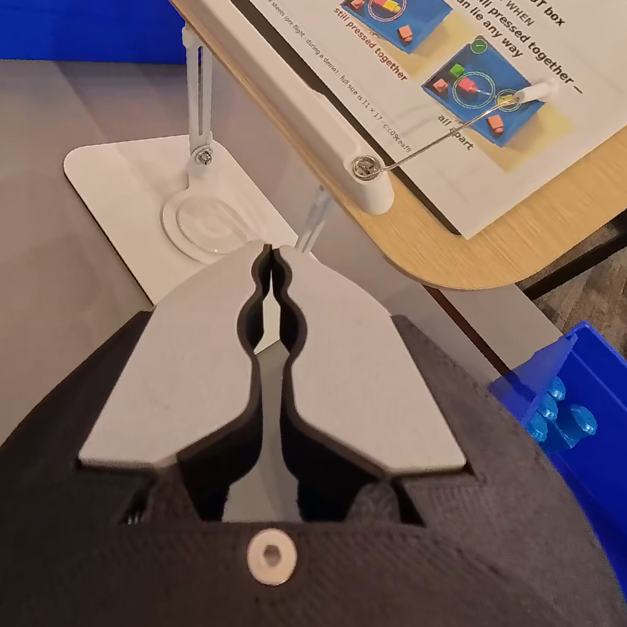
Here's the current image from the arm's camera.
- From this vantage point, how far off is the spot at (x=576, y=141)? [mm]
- Roughly 185 millimeters.
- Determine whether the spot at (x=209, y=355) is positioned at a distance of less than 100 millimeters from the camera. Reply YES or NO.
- YES.
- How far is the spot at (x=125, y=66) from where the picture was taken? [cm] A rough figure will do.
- Roughly 40 centimeters.
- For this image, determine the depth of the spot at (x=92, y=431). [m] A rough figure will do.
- Roughly 0.07 meters.
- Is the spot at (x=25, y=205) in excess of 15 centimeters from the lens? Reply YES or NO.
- YES.
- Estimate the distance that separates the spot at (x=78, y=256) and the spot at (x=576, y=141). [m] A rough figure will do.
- Roughly 0.30 meters.
